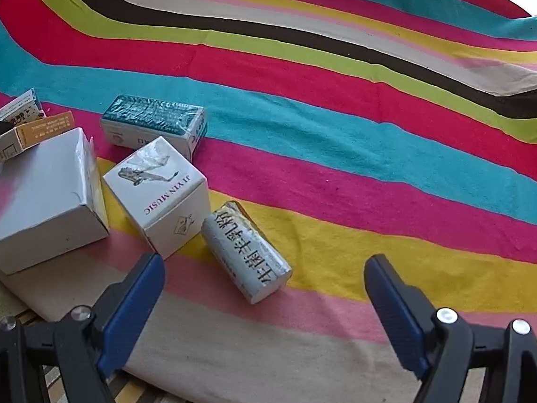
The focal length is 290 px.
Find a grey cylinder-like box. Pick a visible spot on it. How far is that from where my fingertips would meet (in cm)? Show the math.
Where the fingertips would meet: at (267, 257), depth ≈ 12.9 cm
Grey cylinder-like box: at (246, 252), depth ≈ 12.8 cm
Forward = object depth − fingertip depth = 12.8 − 12.9 = -0.1 cm
Right of the fingertips ≈ -0.9 cm
Down from the fingertips ≈ -0.3 cm
Straight-line distance = √(forward² + right² + down²) = √((-0.1)² + (-0.9)² + (-0.3)²) = 1.0 cm
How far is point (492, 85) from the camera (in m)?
0.319
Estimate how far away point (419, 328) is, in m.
0.066
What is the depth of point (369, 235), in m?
0.169
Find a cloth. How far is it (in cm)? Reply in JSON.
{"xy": [355, 117], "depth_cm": 23.4}
